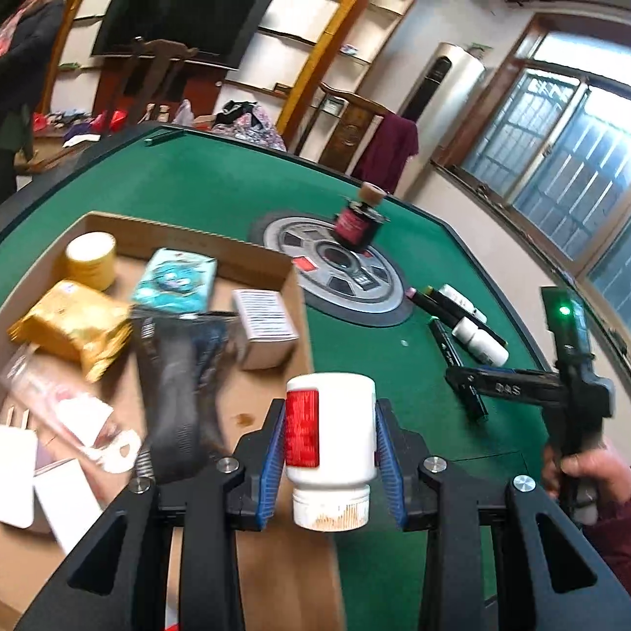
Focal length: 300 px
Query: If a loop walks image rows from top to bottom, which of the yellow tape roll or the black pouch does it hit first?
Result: the yellow tape roll
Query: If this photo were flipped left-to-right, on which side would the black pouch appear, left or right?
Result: right
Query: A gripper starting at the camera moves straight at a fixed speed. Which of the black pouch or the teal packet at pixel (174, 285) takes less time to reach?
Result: the black pouch
